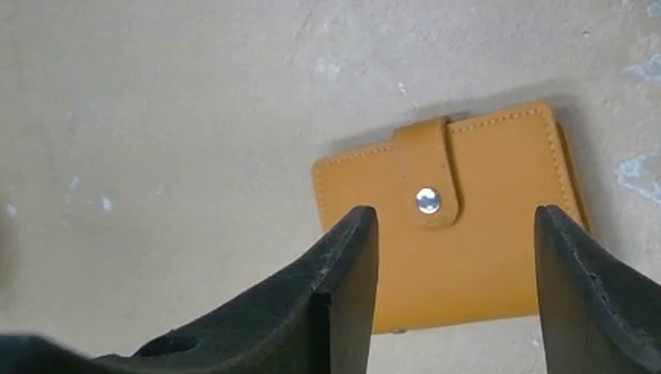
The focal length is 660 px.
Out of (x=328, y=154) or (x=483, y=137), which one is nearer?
(x=483, y=137)

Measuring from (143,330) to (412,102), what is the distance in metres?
0.201

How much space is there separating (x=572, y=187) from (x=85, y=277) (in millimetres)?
269

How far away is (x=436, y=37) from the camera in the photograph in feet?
0.800

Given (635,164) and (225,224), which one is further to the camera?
(225,224)

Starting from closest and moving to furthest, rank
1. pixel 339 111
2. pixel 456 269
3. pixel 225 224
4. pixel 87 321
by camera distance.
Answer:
1. pixel 456 269
2. pixel 339 111
3. pixel 225 224
4. pixel 87 321

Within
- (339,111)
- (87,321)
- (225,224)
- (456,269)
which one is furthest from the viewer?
(87,321)

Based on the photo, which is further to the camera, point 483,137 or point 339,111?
point 339,111

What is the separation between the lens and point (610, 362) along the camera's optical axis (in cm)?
7.7

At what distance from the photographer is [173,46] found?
0.309 m

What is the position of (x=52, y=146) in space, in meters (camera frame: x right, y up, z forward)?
(-0.138, 0.021, 0.367)

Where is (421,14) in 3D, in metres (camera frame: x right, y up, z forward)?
(0.034, 0.065, 0.245)

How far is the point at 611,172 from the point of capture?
8.80 inches

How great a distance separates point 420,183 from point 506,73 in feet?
0.170

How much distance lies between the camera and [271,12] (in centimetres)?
27.8

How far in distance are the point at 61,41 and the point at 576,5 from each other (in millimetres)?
247

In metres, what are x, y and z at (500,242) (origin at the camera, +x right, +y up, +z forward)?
(0.062, -0.020, 0.236)

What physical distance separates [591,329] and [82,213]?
32.4 cm

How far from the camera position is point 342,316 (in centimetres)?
11.3

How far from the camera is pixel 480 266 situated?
0.795 ft

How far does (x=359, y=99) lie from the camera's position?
0.880 ft

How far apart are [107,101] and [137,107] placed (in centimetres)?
1.8

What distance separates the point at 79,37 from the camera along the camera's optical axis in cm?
33.6
